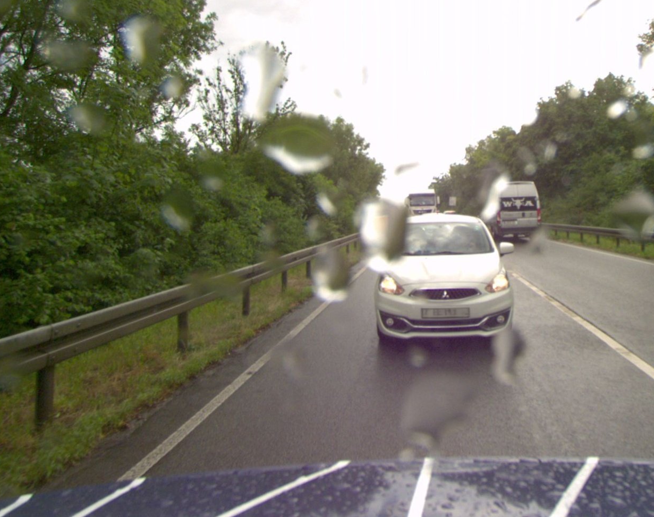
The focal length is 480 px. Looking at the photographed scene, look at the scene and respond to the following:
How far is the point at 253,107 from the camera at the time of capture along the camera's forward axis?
86.0 ft

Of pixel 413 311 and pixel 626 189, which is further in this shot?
pixel 626 189

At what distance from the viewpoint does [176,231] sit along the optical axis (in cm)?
1105

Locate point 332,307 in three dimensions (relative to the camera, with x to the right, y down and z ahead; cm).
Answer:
(18, 86, 903)

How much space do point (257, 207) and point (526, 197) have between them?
1131 centimetres

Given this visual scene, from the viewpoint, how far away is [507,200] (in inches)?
752

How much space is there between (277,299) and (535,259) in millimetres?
8926

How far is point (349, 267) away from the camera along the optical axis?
14484 millimetres

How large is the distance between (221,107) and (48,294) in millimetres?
18537

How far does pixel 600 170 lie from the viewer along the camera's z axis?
2589 centimetres

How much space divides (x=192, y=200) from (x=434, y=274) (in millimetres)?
8410

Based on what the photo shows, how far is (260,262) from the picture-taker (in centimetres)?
1392

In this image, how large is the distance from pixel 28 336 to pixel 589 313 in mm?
7379

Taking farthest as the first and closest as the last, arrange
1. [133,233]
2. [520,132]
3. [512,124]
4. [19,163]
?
[512,124] > [520,132] > [19,163] > [133,233]

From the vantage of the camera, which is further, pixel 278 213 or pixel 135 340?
pixel 278 213

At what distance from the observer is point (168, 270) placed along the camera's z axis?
34.9 feet

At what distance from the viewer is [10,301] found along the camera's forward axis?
22.5 ft

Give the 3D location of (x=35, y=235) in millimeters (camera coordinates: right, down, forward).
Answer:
(-3490, -332, 6943)

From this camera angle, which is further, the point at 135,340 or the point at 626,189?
the point at 626,189

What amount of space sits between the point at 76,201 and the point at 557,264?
456 inches

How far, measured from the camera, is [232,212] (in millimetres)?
13795

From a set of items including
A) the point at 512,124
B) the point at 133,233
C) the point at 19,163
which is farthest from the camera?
the point at 512,124

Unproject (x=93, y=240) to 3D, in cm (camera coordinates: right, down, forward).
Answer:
(-353, -33, 860)
